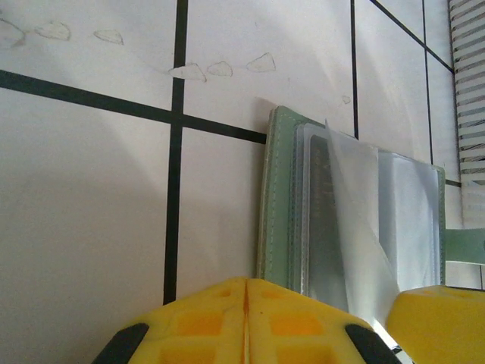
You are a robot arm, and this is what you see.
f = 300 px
What is the distance between the camera and the small sage-green folding card holder at [274, 219]?
10.1 cm.

What is the distance between the camera and the surface at [384, 309]?
13.2 cm.

What is the distance between the camera and the surface at [83, 335]?
7.1 cm.

